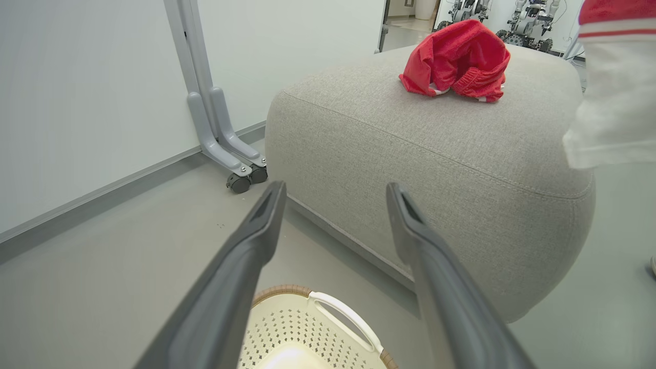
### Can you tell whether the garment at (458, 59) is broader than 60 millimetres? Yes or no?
yes

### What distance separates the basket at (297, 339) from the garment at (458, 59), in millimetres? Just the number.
516

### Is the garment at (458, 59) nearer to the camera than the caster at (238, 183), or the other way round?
garment

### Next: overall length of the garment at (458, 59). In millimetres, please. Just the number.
143

